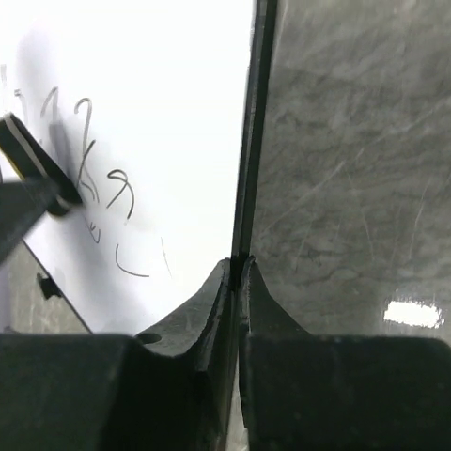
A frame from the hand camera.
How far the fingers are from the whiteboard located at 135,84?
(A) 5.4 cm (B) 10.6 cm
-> (B) 10.6 cm
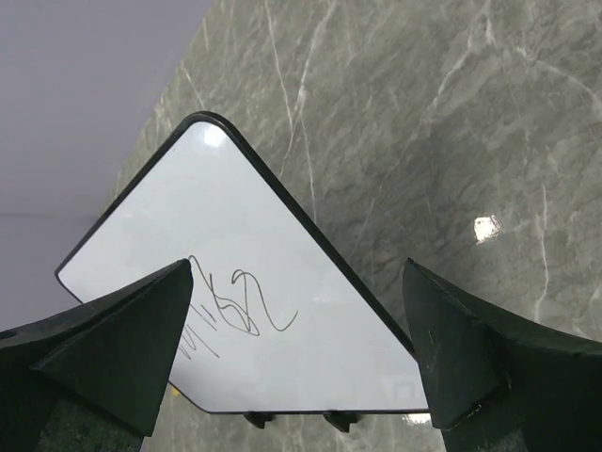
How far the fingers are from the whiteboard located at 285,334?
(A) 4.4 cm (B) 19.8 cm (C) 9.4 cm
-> (B) 19.8 cm
